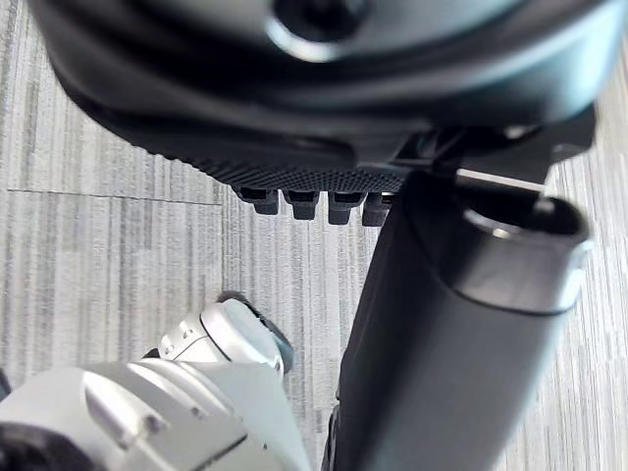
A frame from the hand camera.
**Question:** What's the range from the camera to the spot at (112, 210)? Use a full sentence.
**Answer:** The camera's distance to the spot at (112, 210) comes out to 503 mm.

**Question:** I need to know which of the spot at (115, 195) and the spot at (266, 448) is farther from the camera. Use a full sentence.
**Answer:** Measured from the camera, the farther of the spot at (115, 195) and the spot at (266, 448) is the spot at (115, 195).

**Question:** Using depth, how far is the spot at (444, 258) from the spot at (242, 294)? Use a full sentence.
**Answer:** Measured point to point, the spot at (444, 258) and the spot at (242, 294) are 574 mm apart.

